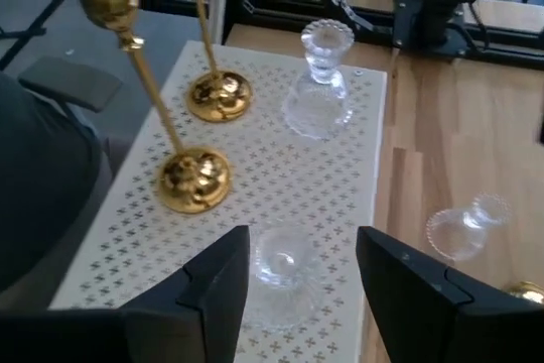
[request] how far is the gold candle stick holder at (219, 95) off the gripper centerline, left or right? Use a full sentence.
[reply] Measured left/right from the fingertips, the gold candle stick holder at (219, 95) sits 6.9 centimetres to the left.
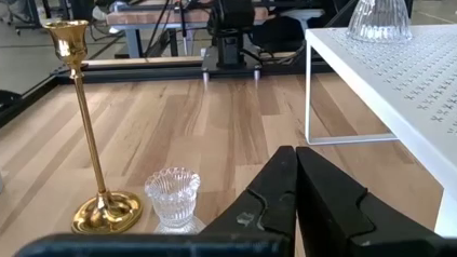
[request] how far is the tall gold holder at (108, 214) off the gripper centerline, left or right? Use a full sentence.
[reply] Measured left/right from the fingertips, the tall gold holder at (108, 214) sits 16.3 centimetres to the left.
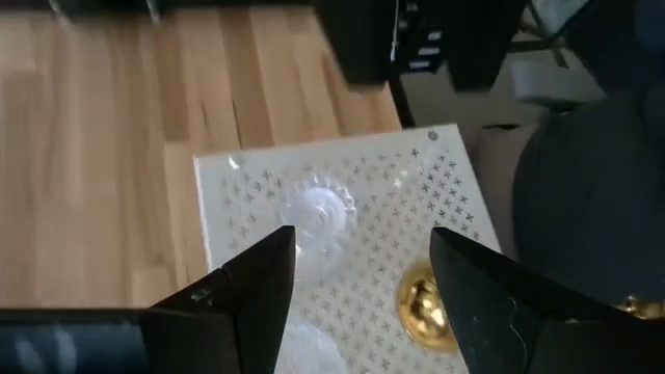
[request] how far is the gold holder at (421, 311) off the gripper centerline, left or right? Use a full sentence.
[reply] Measured left/right from the fingertips, the gold holder at (421, 311) sits 5.2 centimetres to the right.
